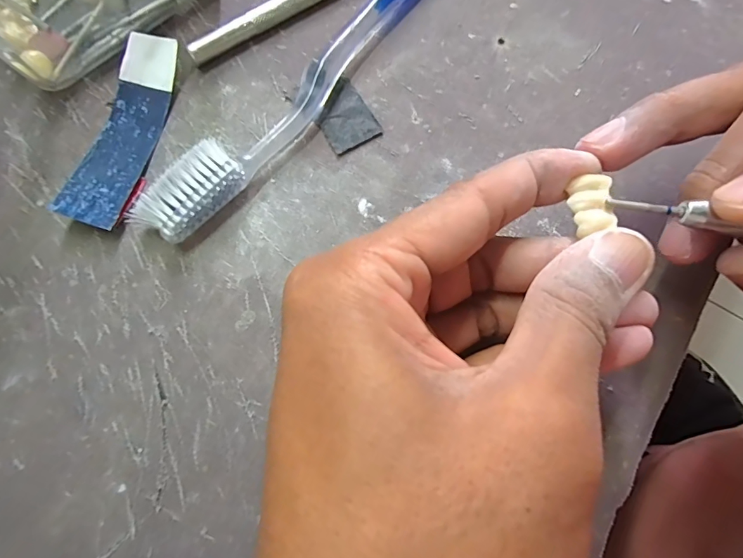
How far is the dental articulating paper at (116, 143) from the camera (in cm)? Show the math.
Edges: (168, 37), (82, 223)
Real span ≈ 7.4 cm
Apparent span = √((168 - 82)² + (223 - 37)²) = 205 px
Focal length ≈ 420 px
Distance = focal length · real span / apparent span = 420 · 7.4 / 205 = 15.2 cm
